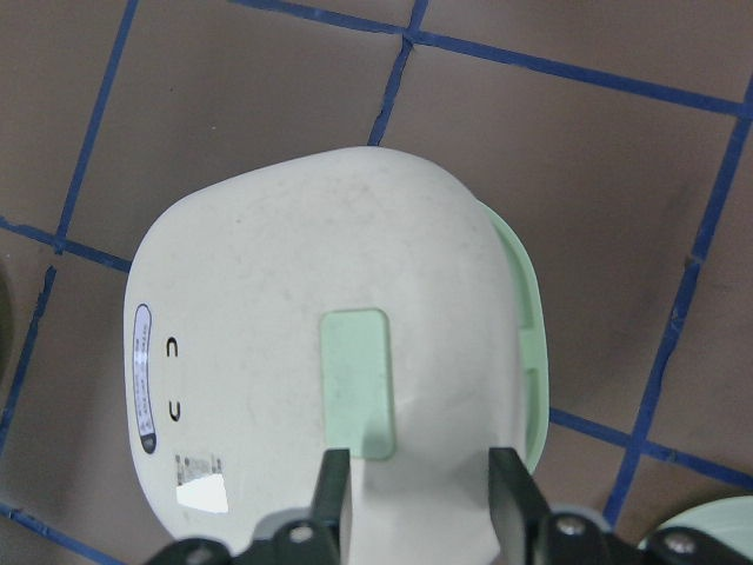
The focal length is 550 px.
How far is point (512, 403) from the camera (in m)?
0.174
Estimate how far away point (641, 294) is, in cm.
40.6
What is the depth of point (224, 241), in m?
0.216
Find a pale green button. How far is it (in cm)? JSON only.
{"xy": [357, 371], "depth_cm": 17.9}
